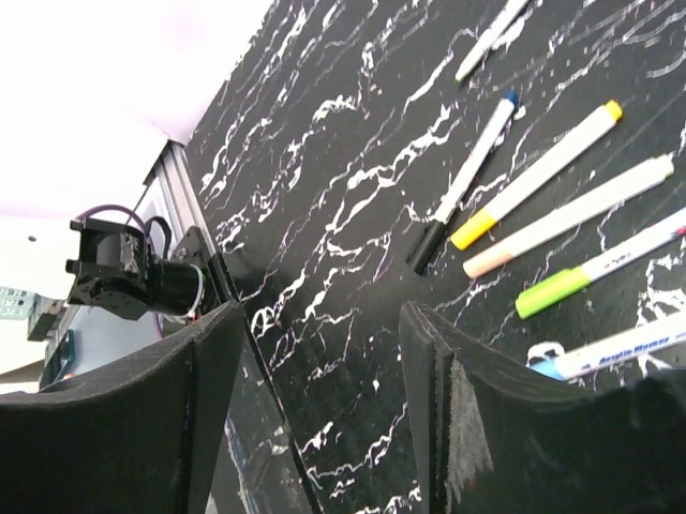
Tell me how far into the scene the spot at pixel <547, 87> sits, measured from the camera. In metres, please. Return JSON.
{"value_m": 0.278}
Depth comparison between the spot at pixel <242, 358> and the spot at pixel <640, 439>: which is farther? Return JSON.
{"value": "spot at pixel <242, 358>"}
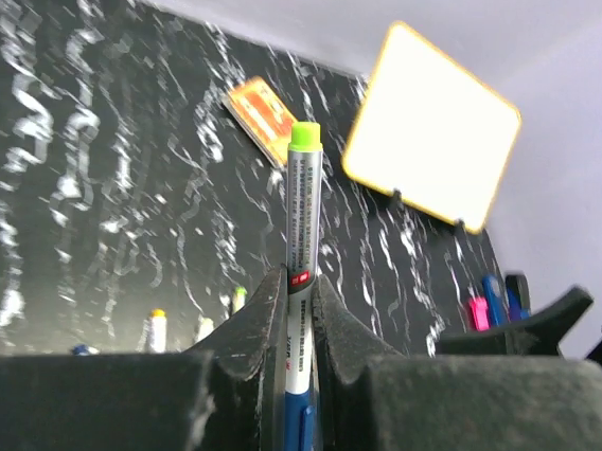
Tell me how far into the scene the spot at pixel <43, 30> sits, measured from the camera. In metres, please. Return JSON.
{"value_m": 0.401}
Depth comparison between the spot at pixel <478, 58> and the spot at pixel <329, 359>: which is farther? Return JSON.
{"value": "spot at pixel <478, 58>"}
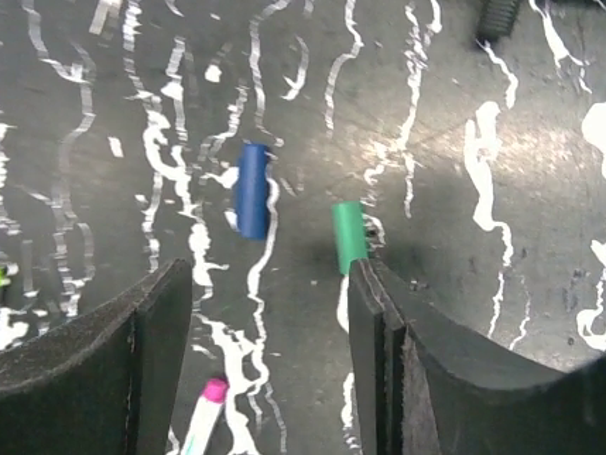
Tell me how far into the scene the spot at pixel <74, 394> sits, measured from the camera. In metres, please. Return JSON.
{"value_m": 0.067}
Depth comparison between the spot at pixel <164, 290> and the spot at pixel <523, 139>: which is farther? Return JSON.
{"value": "spot at pixel <523, 139>"}
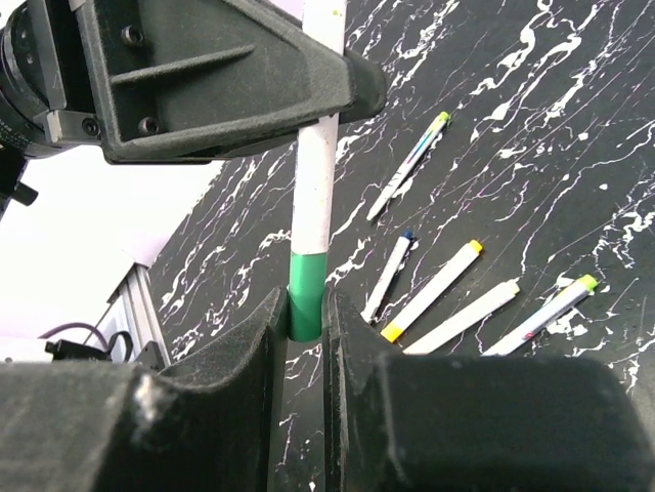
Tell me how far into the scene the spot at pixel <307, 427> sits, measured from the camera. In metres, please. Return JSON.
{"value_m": 0.351}
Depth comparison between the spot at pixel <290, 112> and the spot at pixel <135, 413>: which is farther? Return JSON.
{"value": "spot at pixel <290, 112>"}
